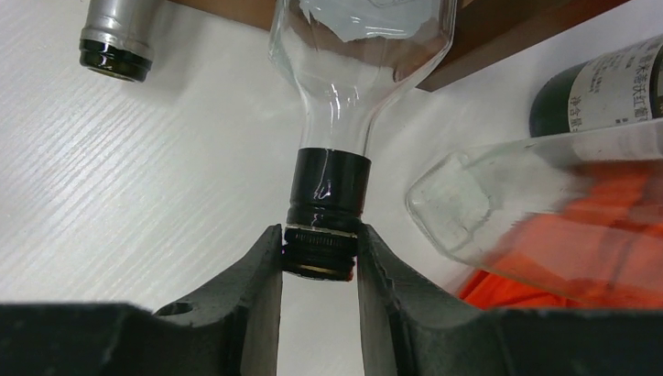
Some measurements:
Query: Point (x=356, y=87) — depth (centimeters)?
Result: Estimated at 13.6 centimeters.
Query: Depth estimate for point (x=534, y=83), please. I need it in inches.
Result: About 10.3 inches from the camera.
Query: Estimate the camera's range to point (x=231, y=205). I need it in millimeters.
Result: About 214 millimeters.
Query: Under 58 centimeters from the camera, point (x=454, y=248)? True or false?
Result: True.
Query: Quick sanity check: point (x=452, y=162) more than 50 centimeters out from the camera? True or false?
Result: False.
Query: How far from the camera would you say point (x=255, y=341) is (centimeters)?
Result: About 7.1 centimeters.
